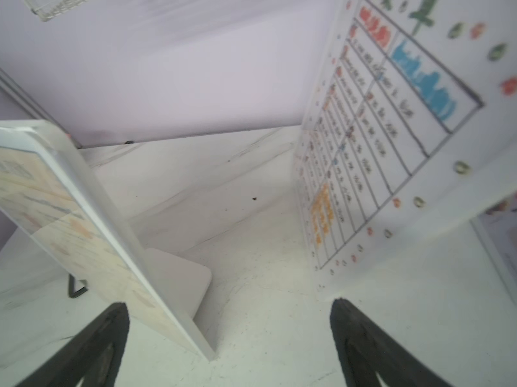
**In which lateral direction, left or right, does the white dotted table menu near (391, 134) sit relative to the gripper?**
Confirmed: right.

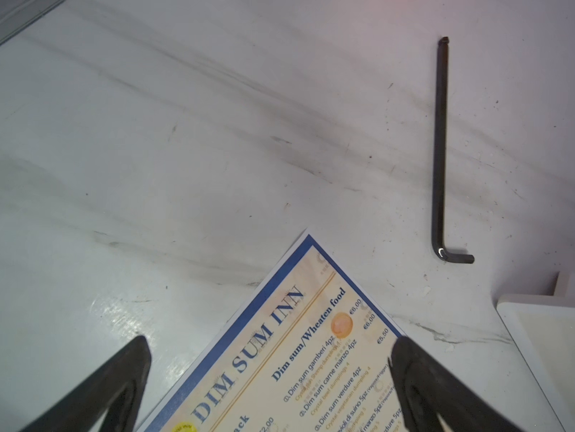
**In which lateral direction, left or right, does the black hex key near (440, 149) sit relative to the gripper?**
Confirmed: right.

